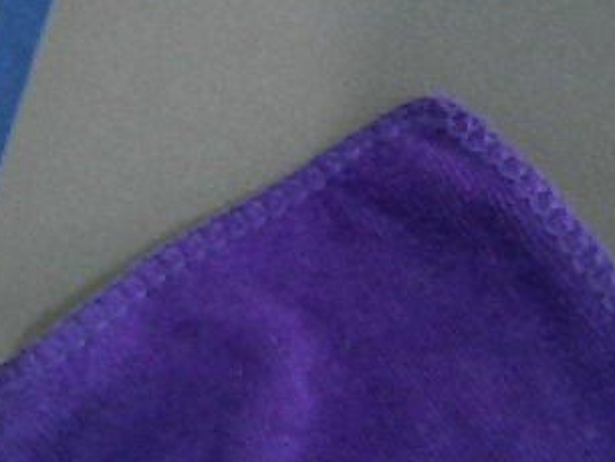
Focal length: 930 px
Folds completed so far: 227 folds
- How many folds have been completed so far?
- 227 folds have been completed so far.
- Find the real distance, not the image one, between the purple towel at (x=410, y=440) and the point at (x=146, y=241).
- 57 mm
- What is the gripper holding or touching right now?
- No gripper is visible in the photo, so I can't tell whether it is holding or touching anything.
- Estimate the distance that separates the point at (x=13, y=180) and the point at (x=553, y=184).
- 95 mm
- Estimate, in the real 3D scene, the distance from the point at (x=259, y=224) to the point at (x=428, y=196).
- 30 mm
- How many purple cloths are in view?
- There is one purple cloth in view.
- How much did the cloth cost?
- I can't tell what the cloth cost from a photo.
